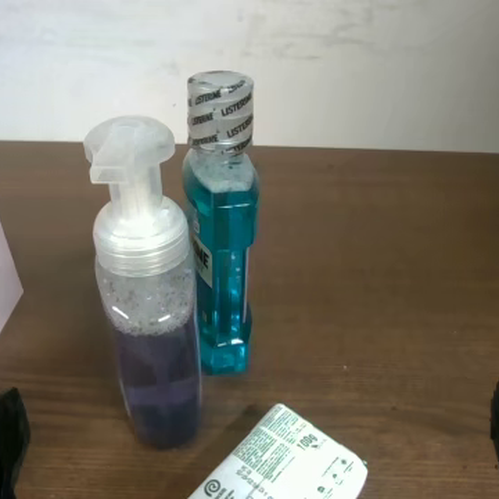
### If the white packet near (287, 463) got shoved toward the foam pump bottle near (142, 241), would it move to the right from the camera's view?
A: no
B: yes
A

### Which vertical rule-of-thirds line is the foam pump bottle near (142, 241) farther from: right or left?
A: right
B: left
A

